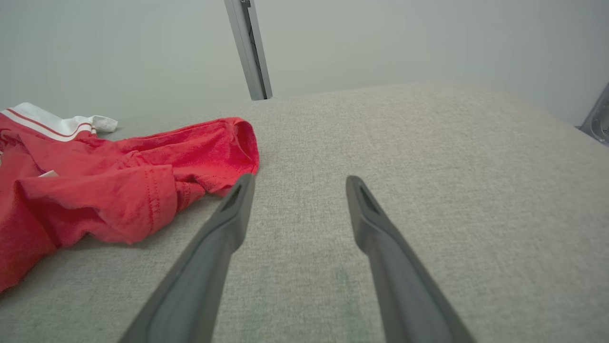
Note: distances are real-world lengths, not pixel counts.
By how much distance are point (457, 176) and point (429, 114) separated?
0.108m

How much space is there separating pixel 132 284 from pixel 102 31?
69.8cm

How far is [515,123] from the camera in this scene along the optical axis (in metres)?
0.239

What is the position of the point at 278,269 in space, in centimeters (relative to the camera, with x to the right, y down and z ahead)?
(-1.6, 6.3, 14.6)

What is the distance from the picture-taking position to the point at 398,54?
58.6 centimetres

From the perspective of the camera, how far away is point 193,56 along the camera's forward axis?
23.40 inches

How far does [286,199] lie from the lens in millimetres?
187

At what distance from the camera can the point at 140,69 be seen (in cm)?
61.3

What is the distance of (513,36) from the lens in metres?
0.542

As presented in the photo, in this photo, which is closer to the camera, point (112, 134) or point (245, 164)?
point (245, 164)

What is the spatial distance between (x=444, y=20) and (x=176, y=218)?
0.677 m

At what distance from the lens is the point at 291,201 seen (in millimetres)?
185

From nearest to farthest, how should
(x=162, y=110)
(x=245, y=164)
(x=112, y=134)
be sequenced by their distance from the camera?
(x=245, y=164) → (x=112, y=134) → (x=162, y=110)

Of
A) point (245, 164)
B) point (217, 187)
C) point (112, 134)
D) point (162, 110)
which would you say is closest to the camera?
point (217, 187)

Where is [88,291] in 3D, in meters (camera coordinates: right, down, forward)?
(-0.144, 0.082, 0.148)

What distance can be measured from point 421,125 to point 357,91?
0.402 feet

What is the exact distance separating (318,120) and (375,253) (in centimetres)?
22.6

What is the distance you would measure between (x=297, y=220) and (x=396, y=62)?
584 millimetres

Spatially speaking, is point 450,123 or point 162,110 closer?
point 450,123

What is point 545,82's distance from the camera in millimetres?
605

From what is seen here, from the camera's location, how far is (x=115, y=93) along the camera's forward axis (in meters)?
0.652

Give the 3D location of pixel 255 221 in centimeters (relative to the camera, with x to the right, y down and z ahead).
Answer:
(-3.6, 3.9, 17.5)

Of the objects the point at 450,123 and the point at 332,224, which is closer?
the point at 332,224
